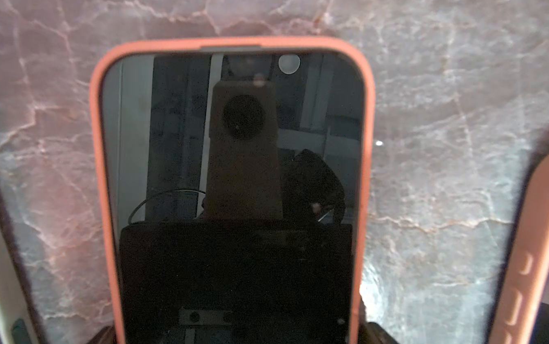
[INFO] camera depth of the surface at column 21, row 316: 78 millimeters
[INFO] the surface at column 70, row 54 to the coral phone at column 233, row 192 dist: 60 millimeters
[INFO] est. distance the surface at column 65, row 99 to the surface at column 16, row 131: 18 millimeters
